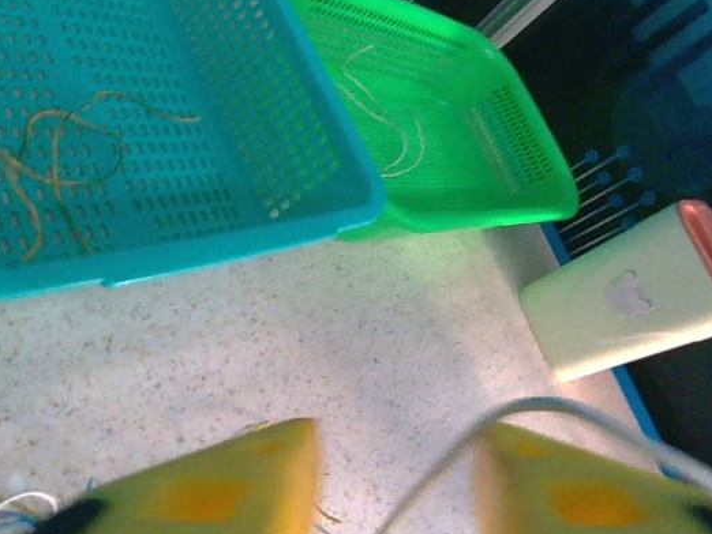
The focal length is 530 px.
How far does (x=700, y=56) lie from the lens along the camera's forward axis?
24.59 inches

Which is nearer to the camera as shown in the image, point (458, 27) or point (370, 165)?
point (370, 165)

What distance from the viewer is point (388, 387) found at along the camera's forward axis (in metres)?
0.44

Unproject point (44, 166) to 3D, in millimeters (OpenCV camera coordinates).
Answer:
(-195, -63, 341)

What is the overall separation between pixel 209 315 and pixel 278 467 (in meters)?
0.31

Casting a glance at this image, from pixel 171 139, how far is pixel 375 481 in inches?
11.70

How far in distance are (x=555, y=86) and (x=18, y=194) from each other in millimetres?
703

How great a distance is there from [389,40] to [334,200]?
28.6cm

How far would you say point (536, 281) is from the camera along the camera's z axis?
617 mm

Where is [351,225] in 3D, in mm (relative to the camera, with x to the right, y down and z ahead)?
(-3, -26, 335)

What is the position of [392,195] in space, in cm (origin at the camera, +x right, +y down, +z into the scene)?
(3.8, -7.4, 54.9)

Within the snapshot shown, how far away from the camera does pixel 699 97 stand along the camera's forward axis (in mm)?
630

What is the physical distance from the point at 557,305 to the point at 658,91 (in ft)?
1.10

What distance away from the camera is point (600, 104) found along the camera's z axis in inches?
28.31

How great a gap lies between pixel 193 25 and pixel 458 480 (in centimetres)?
43.7

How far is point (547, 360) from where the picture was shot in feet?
1.95

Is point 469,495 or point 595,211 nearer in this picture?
point 469,495

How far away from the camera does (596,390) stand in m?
0.63

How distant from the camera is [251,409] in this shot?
0.36 m

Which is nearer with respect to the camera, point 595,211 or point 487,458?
point 487,458

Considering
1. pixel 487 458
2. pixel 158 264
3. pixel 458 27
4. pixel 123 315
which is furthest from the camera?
pixel 458 27

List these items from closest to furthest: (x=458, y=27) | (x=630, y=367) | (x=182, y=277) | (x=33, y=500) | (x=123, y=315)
(x=33, y=500) < (x=123, y=315) < (x=182, y=277) < (x=458, y=27) < (x=630, y=367)

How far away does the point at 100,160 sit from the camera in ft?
1.20
